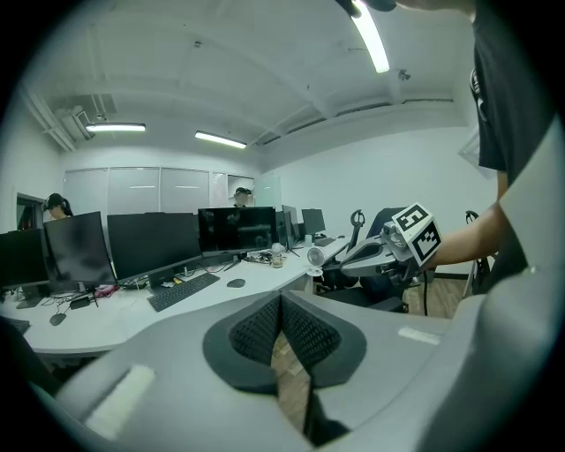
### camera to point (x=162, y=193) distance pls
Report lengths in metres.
approximately 2.33 meters

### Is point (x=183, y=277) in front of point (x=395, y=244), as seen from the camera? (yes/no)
no

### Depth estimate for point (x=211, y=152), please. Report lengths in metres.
approximately 3.08 meters

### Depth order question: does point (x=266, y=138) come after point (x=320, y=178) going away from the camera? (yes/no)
yes

